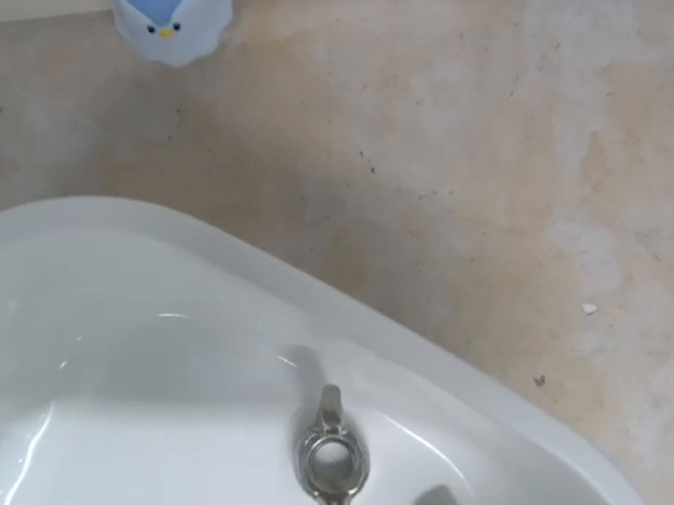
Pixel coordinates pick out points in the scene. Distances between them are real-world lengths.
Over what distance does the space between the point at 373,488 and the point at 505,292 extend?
2.51 inches

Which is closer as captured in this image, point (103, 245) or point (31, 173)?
point (103, 245)

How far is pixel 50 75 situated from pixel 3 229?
0.09m

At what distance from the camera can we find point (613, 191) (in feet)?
0.56

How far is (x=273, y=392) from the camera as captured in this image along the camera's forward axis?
0.16 meters

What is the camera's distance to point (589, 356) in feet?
0.55

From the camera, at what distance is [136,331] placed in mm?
161

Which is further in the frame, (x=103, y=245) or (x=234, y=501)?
(x=234, y=501)

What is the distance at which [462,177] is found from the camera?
0.17 meters

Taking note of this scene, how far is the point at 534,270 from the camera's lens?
169 mm

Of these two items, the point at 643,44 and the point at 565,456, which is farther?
the point at 643,44

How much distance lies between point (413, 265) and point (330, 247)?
24mm

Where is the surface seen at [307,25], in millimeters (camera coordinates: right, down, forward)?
(-9, -59, 174)

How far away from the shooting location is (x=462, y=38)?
175 mm

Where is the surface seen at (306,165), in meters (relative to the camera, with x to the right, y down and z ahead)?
(-0.009, -0.022, 0.170)

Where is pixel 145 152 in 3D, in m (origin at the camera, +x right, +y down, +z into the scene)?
(-0.055, -0.026, 0.169)

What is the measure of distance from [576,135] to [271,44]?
0.293 feet

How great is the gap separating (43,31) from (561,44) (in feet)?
0.48

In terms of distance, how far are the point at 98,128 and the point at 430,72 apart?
0.10 meters

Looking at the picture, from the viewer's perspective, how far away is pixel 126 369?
16.0 cm

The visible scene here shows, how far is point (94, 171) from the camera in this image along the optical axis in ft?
0.55
